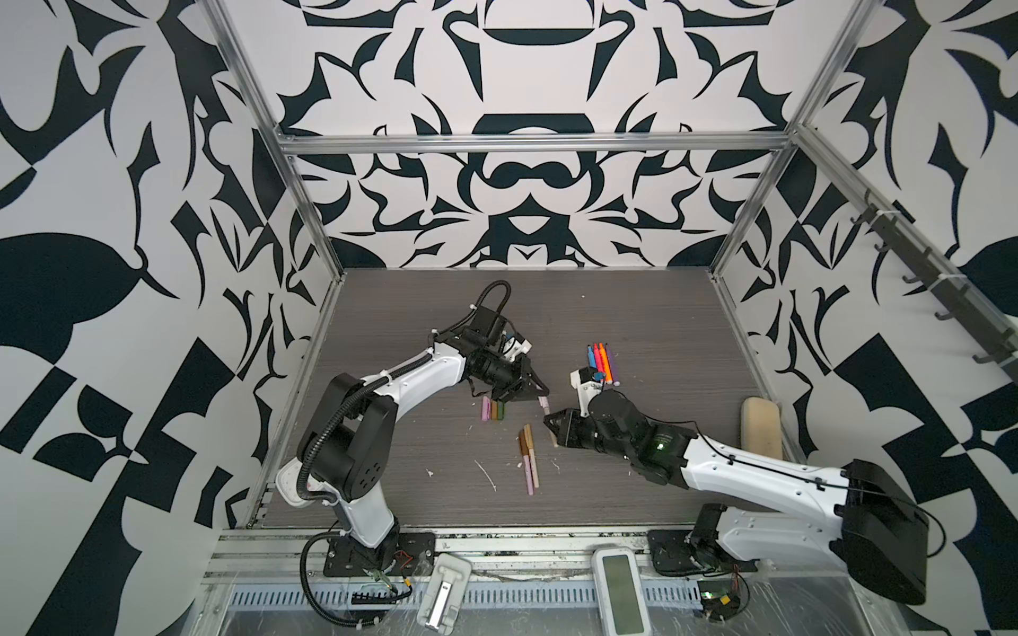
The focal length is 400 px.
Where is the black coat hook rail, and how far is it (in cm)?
(957, 299), 55.7 cm
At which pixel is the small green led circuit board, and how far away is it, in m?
(719, 597), 0.715 m
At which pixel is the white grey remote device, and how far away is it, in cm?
(443, 599), 68.7 cm
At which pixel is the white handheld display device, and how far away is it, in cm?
(621, 598), 67.0 cm
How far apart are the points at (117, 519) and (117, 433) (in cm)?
12.4
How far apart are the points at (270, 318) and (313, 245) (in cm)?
29.1
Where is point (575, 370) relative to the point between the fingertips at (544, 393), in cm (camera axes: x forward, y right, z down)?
-7.6, 5.3, -5.9
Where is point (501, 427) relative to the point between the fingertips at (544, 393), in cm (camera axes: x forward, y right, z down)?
7.8, -9.1, 9.3
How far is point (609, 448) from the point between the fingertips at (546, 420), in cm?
16.9
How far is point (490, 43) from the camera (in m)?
0.801
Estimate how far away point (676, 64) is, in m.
0.838
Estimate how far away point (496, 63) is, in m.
0.836
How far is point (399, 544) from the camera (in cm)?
75.5
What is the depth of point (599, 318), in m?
1.119
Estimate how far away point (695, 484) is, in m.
0.558
